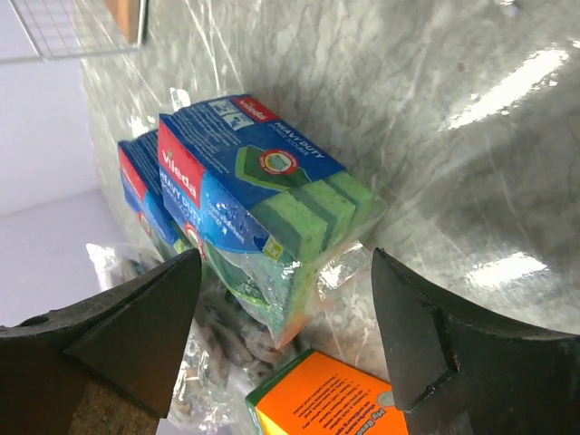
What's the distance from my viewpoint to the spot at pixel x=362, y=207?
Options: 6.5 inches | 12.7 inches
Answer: 6.5 inches
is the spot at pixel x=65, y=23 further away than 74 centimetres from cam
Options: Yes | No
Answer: No
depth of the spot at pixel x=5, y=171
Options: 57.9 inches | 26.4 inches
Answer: 26.4 inches
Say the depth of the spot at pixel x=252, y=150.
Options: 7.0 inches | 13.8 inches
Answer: 7.0 inches
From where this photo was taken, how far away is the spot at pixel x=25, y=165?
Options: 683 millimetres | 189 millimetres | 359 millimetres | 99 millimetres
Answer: 683 millimetres
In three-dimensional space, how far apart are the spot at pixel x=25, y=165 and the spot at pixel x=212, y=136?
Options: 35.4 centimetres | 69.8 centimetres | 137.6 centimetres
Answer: 69.8 centimetres
